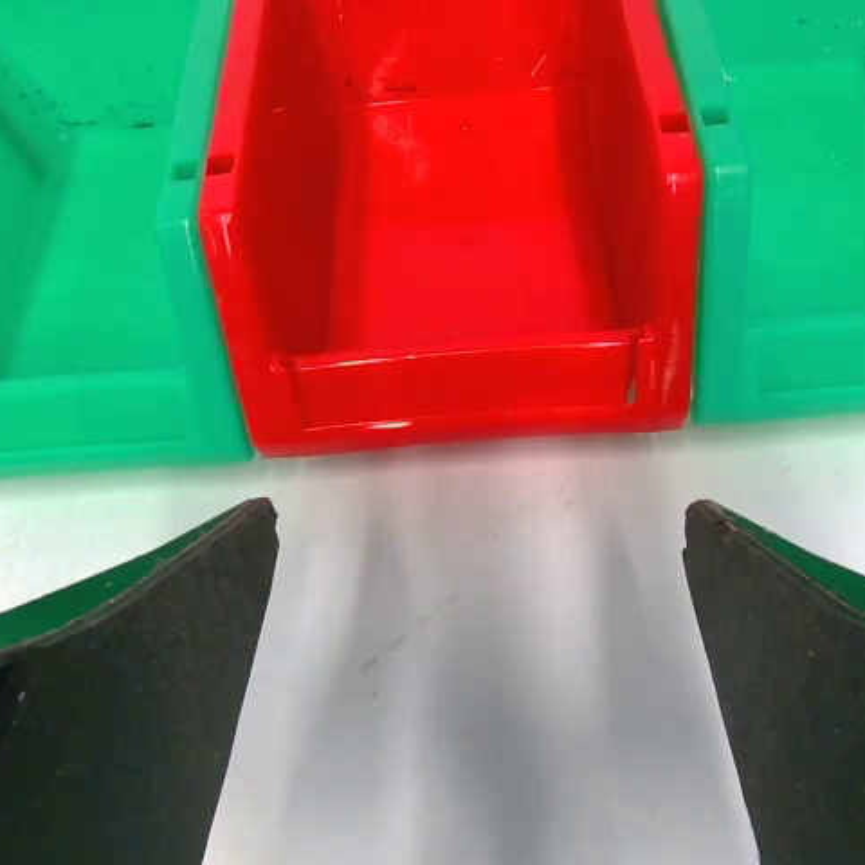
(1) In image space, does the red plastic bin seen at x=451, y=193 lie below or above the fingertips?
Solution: above
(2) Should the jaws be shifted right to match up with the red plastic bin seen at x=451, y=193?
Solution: no
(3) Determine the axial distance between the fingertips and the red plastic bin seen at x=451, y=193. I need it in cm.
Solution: 16.1 centimeters
